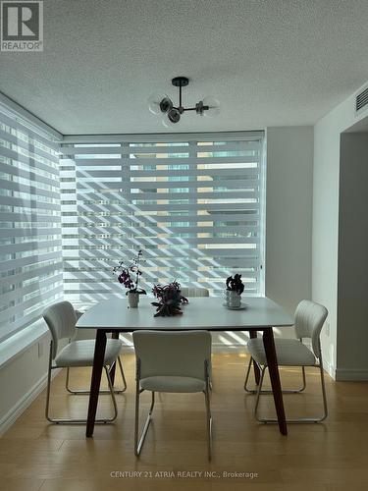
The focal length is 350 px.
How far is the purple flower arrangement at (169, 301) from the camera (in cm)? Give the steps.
Endpoints: (151, 302), (188, 302)
Physical span ≈ 28.0 cm
Span in pixels = 188 − 151 = 37 px
Depth = focal length × physical span / span in pixels = 350 × 28.0 / 37 = 264.9 cm
